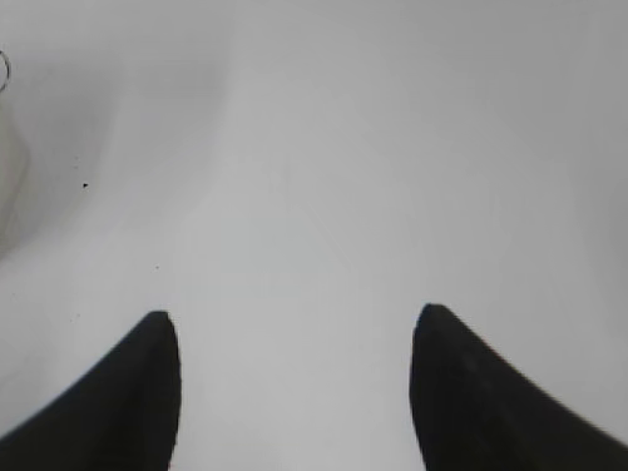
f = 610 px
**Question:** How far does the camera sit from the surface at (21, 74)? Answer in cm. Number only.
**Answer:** 46.3

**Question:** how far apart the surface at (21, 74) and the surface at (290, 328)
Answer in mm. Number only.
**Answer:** 293

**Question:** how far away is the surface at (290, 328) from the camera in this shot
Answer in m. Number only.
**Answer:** 0.350

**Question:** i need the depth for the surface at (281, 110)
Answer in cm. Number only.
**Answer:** 44.1

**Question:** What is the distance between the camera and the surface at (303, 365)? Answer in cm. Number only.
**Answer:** 33.8

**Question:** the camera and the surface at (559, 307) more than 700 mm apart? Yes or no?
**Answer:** No.

